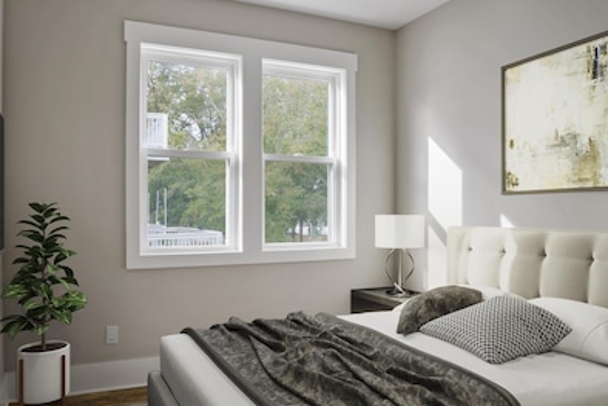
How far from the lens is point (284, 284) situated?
422 centimetres

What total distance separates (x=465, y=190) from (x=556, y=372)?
77.3 inches

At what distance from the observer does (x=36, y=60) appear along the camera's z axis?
3430mm

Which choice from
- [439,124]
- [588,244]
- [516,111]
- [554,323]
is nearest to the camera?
[554,323]

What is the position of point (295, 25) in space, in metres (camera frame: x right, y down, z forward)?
(-0.08, -1.48, 4.34)

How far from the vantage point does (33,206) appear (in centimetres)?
303

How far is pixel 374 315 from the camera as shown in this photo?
3.28m

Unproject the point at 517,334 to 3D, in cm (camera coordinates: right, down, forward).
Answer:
(98, 61, 240)

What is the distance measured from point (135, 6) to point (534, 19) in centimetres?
276

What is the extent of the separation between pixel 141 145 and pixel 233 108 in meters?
0.83

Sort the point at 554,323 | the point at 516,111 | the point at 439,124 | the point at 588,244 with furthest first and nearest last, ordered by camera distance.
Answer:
the point at 439,124
the point at 516,111
the point at 588,244
the point at 554,323

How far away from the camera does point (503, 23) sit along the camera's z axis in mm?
3681

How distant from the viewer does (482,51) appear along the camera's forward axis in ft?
12.6

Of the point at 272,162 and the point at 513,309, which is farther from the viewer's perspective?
the point at 272,162

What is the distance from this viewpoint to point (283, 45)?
4.24 m

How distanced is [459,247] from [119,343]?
102 inches

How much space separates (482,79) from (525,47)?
390 mm

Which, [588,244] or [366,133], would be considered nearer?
[588,244]

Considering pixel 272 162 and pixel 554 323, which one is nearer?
pixel 554 323

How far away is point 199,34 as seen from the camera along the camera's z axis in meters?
3.91

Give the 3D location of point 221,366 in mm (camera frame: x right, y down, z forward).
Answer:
(-378, 746, 2260)

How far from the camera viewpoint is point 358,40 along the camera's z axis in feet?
15.2

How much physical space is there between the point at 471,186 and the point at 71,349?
3.15m
